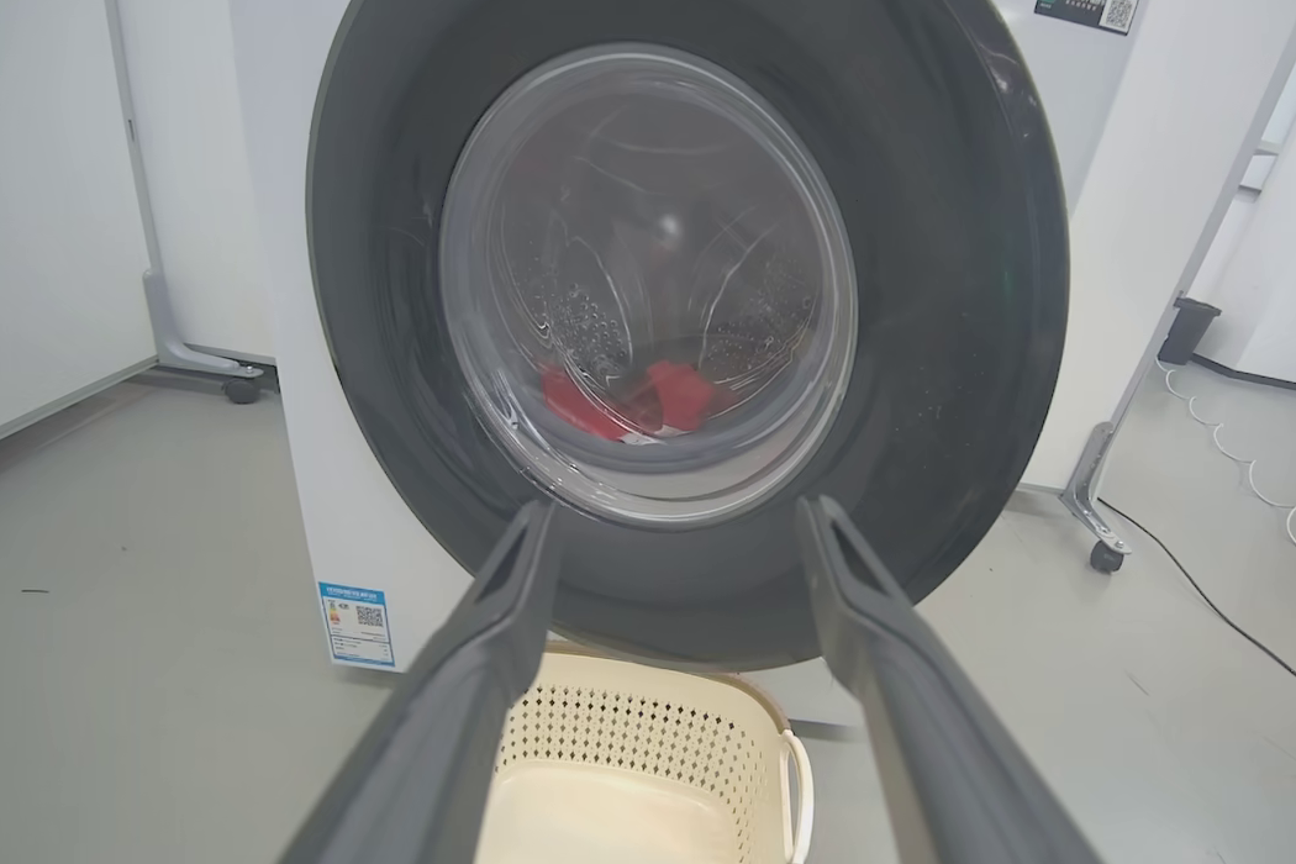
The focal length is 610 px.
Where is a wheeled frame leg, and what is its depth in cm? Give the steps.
Location: (1078, 496)
Endpoints: (1086, 444), (1100, 570)
Apparent size = sqrt((1100 - 1086)**2 + (570 - 444)**2) = 127 px
Actual size ~ 23.6 cm
Depth = focal length * actual size / apparent size = 610 * 23.6 / 127 = 113.4 cm
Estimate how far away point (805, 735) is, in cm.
67.4
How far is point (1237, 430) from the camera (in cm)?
191.4
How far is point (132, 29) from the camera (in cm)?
76.2
